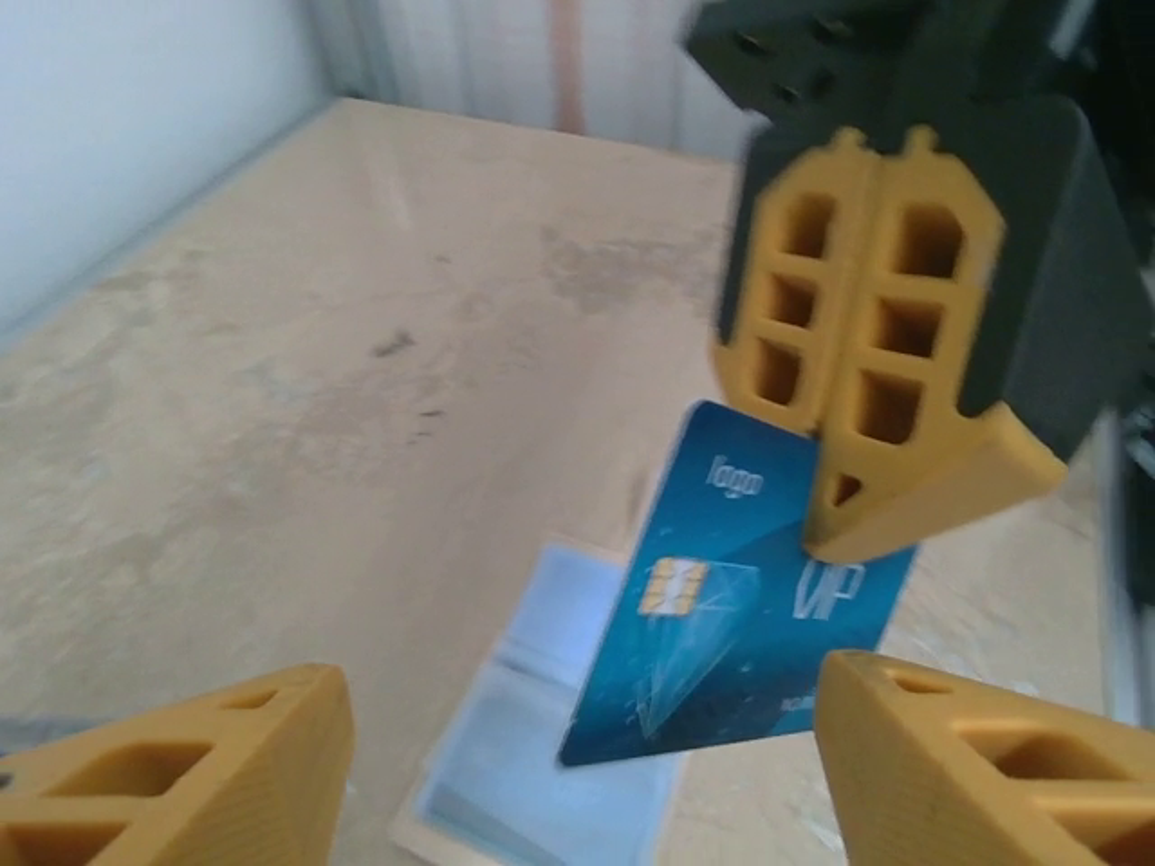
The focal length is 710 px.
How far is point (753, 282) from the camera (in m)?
0.121
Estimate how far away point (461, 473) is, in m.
0.411
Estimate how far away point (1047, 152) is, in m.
0.086
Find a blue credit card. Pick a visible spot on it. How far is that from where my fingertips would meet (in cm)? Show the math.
Where the fingertips would meet: pixel (576, 685), depth ~ 9.4 cm
Blue credit card: pixel (728, 617), depth ~ 10.8 cm
Forward = object depth - fingertip depth = 10.8 - 9.4 = 1.4 cm
Right of the fingertips ~ 2.3 cm
Down from the fingertips ~ -0.5 cm
Total distance = sqrt(forward**2 + right**2 + down**2) = sqrt(1.4**2 + 2.3**2 + (-0.5)**2) = 2.7 cm
